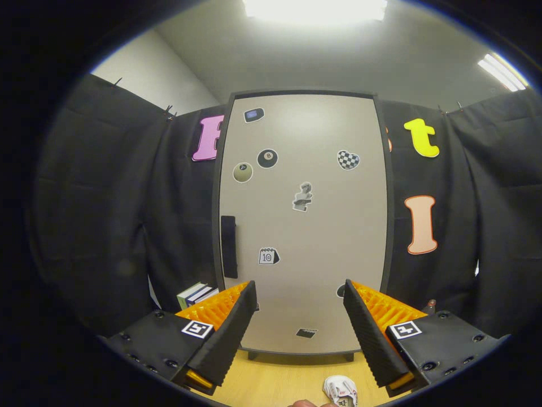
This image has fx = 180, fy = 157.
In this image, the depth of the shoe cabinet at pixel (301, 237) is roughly 345 mm.
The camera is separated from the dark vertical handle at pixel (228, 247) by 356 mm.
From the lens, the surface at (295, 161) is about 353 mm away.
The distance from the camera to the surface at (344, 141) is 337 mm.
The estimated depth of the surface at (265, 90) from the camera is 376 mm.
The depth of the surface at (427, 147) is 606 mm.
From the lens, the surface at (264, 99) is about 376 mm away.
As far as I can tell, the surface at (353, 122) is 335 mm from the camera.
